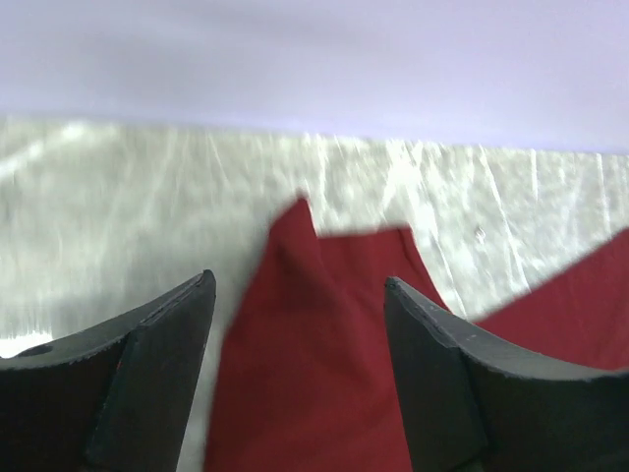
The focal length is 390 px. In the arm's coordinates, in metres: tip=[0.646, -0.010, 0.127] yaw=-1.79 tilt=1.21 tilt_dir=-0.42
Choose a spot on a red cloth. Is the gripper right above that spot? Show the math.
Red cloth: pixel (307, 402)
Spot straight below the gripper: (226, 307)
Error right in the picture ≈ 0.057 m
Error up in the picture ≈ -0.058 m
Picture right, in the arm's axes = (cos(yaw), sin(yaw)) = (cos(-1.79), sin(-1.79)) = (-0.217, -0.976)
Picture up, in the arm's axes = (-sin(yaw), cos(yaw)) = (0.976, -0.217)
Move = error right × picture right + error up × picture up = 0.057 × (-0.217, -0.976) + (-0.058) × (0.976, -0.217) = (-0.069, -0.043) m
Goal = tip + move = (0.646, -0.010) + (-0.069, -0.043) = (0.577, -0.053) m
Distance to move = √((-0.069)² + (-0.043)²) = 0.081 m
Lined up (within 0.02 m)? 0.081 ≥ 0.02, so no
